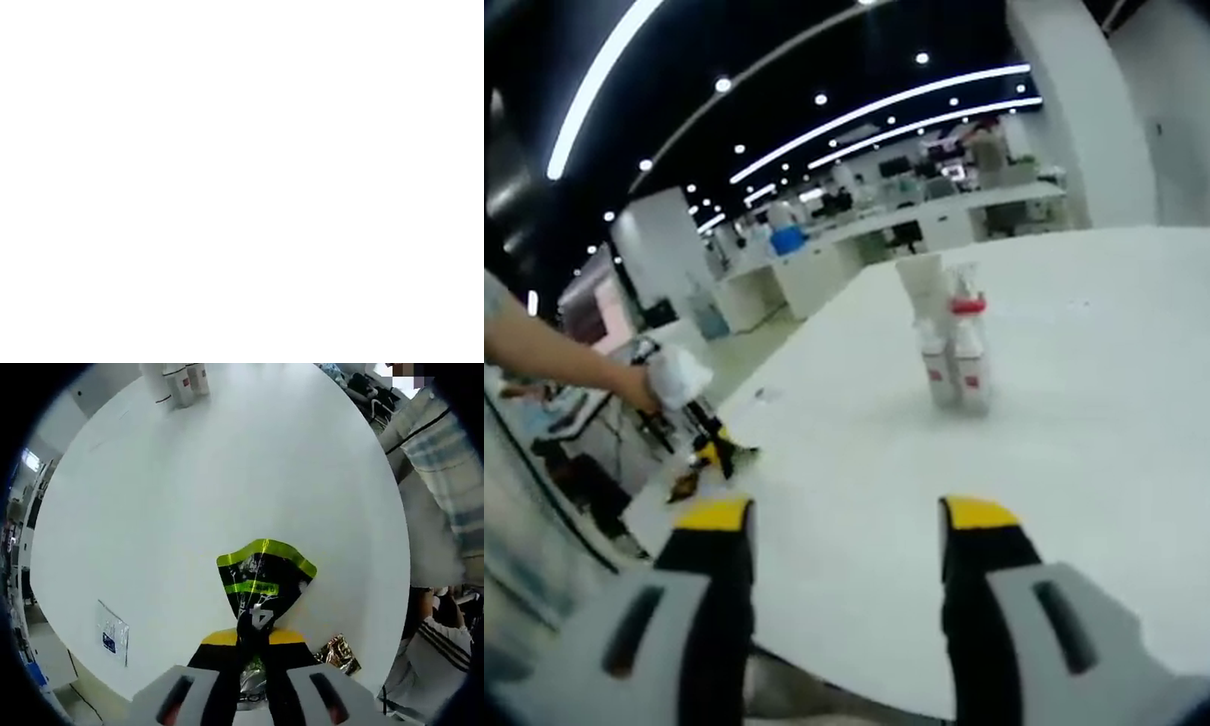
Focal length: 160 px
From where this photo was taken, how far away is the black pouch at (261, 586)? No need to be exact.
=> About 9 centimetres.
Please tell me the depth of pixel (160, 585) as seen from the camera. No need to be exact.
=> About 13 centimetres.
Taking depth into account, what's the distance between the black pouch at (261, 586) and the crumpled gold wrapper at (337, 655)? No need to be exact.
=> About 11 centimetres.
